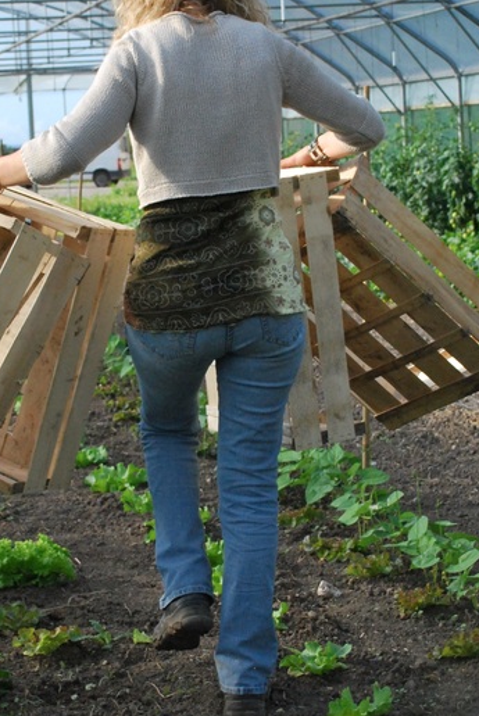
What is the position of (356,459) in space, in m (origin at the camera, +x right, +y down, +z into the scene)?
(0.41, 0.36, 4.98)

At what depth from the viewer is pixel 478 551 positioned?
373 cm

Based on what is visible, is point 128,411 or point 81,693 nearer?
point 81,693

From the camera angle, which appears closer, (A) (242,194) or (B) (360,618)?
(A) (242,194)

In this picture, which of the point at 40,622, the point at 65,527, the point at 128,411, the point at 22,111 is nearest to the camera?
the point at 40,622

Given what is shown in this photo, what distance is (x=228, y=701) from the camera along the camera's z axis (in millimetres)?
3182

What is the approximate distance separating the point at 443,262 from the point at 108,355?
419 centimetres

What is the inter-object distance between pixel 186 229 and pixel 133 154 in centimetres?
25

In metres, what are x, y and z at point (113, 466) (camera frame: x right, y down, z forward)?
(-0.53, 0.46, 5.94)

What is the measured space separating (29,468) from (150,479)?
0.31 m

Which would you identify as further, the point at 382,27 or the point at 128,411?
the point at 382,27

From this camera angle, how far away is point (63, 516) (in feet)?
16.8

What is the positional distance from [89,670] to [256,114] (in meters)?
1.44

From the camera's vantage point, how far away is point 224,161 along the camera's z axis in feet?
10.2

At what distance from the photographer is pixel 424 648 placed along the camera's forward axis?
363 cm

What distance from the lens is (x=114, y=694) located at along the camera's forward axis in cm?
337

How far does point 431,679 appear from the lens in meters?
3.40

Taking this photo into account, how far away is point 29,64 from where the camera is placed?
28.2 metres

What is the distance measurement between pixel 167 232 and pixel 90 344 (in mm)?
491

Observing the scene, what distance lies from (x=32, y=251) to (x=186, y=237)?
394 millimetres

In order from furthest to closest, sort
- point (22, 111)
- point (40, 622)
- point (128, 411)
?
1. point (22, 111)
2. point (128, 411)
3. point (40, 622)

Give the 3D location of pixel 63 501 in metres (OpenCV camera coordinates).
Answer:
(-0.67, 0.55, 5.35)

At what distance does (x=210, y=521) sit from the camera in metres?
4.86
